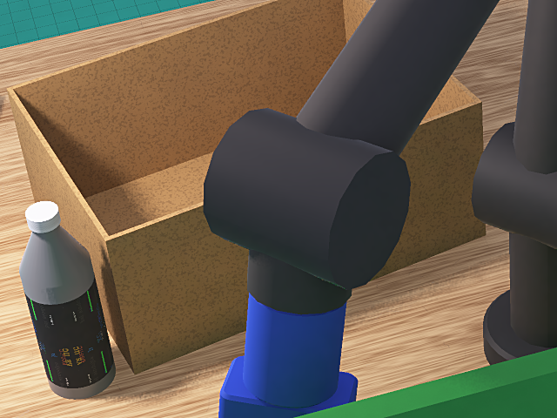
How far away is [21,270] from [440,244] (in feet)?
1.46

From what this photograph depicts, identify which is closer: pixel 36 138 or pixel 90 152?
pixel 36 138

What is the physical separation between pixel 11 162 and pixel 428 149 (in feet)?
1.80

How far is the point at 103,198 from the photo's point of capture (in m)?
1.79

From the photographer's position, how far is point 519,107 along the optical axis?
1.38m

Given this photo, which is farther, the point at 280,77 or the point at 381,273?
the point at 280,77

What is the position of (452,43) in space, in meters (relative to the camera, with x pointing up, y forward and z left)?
(0.114, 1.105, -0.121)

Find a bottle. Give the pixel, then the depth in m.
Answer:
(65, 307), 1.477 m

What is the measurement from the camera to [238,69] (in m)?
1.80

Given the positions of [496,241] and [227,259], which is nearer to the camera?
[227,259]

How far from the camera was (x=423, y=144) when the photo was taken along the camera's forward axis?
1.57m

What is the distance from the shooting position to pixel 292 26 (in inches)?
70.78

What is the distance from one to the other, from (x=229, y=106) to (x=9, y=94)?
0.27 meters

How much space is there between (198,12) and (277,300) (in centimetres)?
107.6

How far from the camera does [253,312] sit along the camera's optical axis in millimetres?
1100

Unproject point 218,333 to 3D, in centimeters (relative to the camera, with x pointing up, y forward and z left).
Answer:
(-12.3, 158.6, 6.0)

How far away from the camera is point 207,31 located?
1.75m

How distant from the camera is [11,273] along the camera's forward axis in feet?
5.61
